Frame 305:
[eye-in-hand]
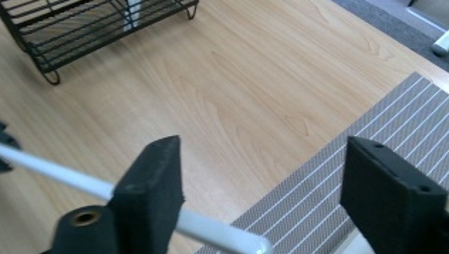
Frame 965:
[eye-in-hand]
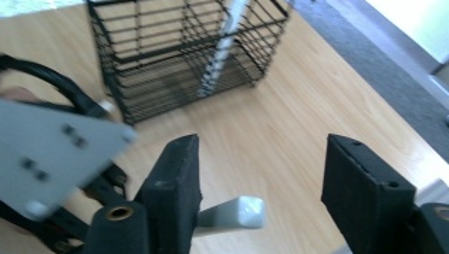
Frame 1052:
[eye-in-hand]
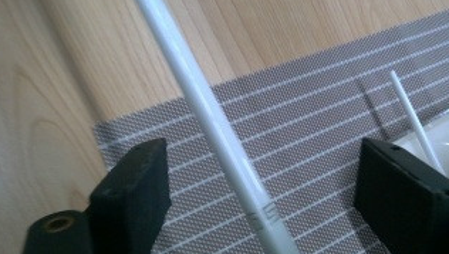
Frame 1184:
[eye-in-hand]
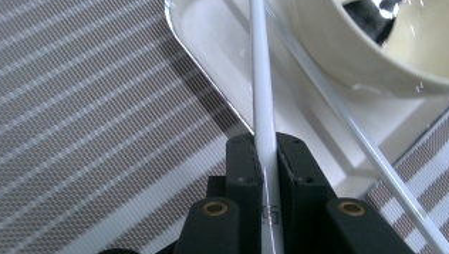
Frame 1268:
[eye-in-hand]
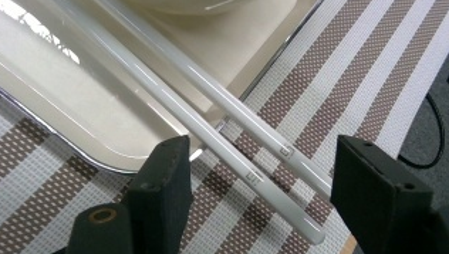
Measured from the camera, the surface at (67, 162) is 119 millimeters away.
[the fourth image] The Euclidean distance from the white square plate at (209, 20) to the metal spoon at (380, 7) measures 95 millimeters.
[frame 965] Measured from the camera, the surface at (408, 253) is 68 millimeters away.
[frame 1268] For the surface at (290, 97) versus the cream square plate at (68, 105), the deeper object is the surface at (290, 97).
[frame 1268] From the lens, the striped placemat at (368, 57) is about 171 millimeters away.
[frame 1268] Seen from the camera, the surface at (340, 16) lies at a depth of 173 millimeters.
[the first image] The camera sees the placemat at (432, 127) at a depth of 334 millimeters.
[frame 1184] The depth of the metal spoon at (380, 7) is 169 millimeters.
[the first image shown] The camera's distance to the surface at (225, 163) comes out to 298 millimeters.
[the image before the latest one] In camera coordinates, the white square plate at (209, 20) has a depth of 183 millimeters.
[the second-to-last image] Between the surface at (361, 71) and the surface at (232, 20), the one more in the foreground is the surface at (361, 71).
